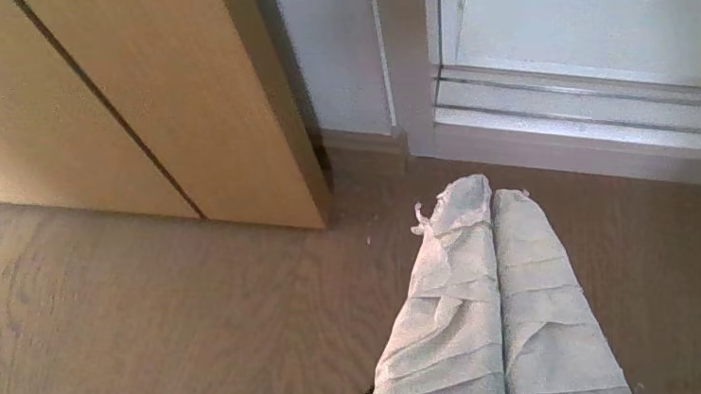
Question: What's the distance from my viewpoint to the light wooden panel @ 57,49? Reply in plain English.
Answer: The light wooden panel @ 57,49 sits 20.7 in from the camera.

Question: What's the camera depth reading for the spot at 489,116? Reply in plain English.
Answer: The spot at 489,116 sits 28.7 in from the camera.

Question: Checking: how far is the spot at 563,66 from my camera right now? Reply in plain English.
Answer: Measured from the camera, the spot at 563,66 is 28.0 in away.

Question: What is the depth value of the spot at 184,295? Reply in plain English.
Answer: The spot at 184,295 is at a depth of 29.9 in.

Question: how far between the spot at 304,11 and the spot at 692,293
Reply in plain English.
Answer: The segment joining the spot at 304,11 and the spot at 692,293 has a length of 20.6 in.

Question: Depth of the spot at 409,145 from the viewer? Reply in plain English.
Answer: The distance from the camera to the spot at 409,145 is 31.0 in.

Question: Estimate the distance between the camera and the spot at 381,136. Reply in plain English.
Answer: From the lens, the spot at 381,136 is about 30.6 in away.

